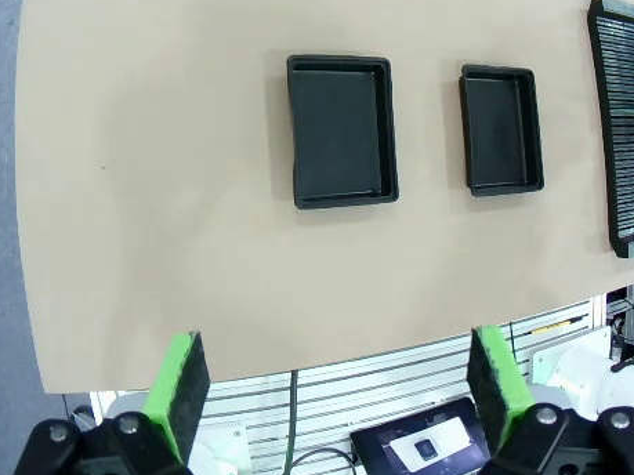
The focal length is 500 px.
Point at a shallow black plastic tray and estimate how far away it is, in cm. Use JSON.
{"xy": [339, 94], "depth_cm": 64.5}
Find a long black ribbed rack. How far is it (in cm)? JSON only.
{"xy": [618, 22], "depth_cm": 81.9}
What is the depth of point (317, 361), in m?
0.632
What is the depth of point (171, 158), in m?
0.573
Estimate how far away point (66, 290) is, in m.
0.526
